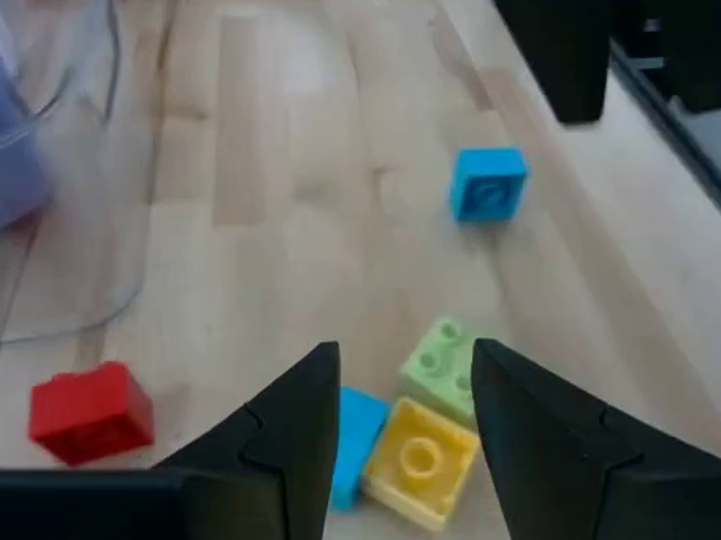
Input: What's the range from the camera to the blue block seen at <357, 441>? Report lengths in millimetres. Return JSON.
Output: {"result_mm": 167}
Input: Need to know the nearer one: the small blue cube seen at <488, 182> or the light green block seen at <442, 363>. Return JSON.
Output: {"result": "light green block"}
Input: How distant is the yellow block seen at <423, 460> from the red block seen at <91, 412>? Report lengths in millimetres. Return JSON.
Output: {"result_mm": 113}
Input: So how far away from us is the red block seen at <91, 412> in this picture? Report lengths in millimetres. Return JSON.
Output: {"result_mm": 170}
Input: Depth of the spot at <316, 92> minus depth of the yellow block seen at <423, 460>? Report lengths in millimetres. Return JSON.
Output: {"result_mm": 161}
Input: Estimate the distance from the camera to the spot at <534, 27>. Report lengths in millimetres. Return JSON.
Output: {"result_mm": 120}
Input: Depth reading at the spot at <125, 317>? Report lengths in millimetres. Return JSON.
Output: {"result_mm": 229}
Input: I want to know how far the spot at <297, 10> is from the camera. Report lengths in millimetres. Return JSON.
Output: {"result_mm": 402}
